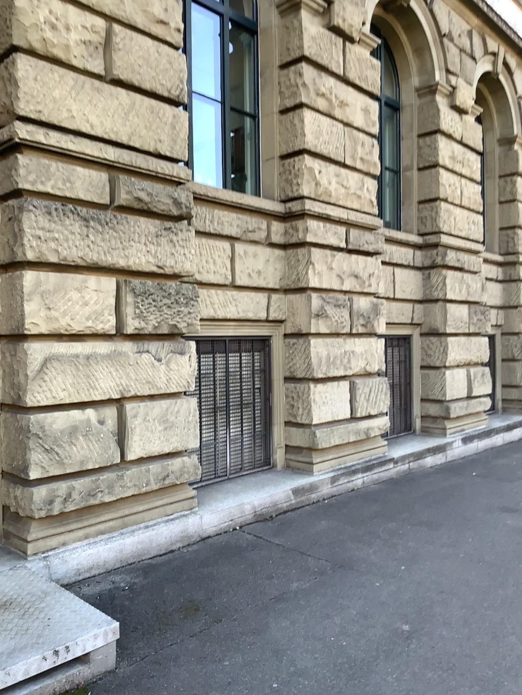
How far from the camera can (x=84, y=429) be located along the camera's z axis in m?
4.31

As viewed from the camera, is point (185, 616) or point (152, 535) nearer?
point (185, 616)

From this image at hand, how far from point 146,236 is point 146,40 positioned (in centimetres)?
167

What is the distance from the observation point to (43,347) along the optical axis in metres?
4.10

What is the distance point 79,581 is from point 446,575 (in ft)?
8.39

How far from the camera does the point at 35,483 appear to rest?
404 centimetres

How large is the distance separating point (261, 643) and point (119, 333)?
2440 millimetres

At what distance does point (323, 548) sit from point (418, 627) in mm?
1269

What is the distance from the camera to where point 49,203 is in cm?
416

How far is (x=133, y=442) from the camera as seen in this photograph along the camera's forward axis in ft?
15.2

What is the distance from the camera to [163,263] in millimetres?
4871

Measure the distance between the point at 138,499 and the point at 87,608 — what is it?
152cm

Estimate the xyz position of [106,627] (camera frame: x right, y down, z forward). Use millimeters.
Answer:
(-787, 1471, 2945)

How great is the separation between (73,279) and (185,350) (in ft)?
3.84

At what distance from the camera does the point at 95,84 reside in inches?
176

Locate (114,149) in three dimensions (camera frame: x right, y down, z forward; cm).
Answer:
(-116, -151, 457)

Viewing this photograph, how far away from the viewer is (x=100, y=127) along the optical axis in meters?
4.49

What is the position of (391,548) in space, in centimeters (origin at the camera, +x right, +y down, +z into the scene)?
(104, 165, 454)

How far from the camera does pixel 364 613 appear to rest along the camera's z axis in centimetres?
352
